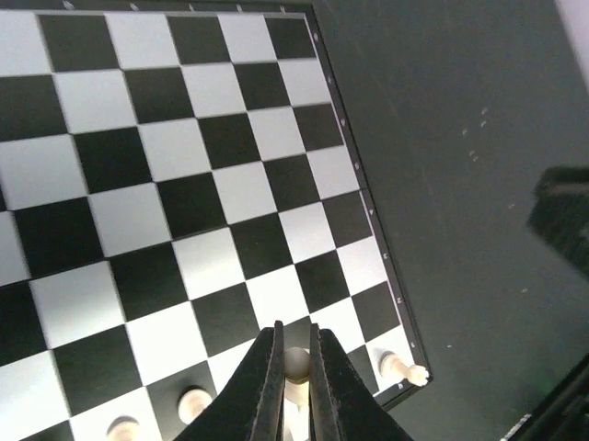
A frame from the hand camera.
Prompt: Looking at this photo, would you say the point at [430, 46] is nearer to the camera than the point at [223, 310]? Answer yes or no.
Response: No

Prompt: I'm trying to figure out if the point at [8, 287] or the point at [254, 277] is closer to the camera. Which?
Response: The point at [8, 287]

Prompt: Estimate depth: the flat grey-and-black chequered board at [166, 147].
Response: Roughly 19.3 cm

